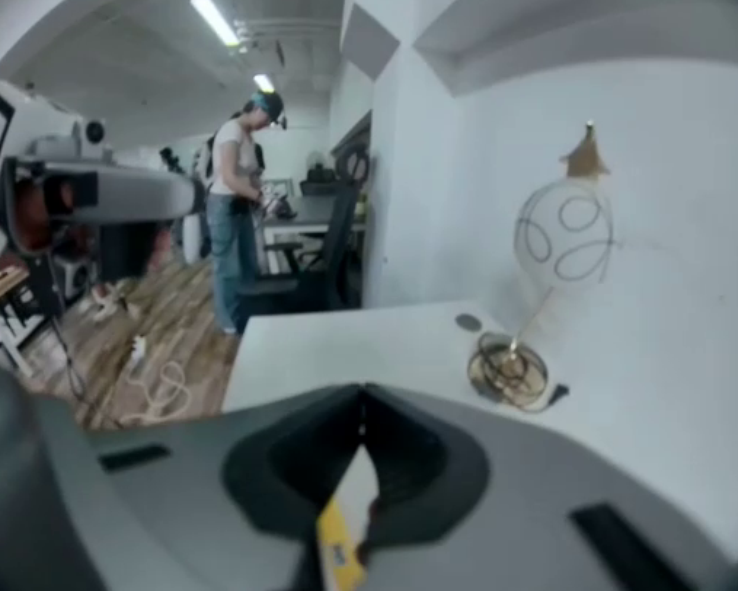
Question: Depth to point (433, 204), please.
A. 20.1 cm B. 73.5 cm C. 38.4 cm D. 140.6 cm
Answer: B.

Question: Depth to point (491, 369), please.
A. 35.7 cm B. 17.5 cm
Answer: A.

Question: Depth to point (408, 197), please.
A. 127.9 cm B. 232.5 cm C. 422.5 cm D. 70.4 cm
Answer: D.

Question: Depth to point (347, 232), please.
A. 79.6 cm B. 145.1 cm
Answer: A.

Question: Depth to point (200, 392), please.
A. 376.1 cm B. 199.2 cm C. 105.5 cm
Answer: C.

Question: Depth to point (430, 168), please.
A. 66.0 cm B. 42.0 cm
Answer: A.

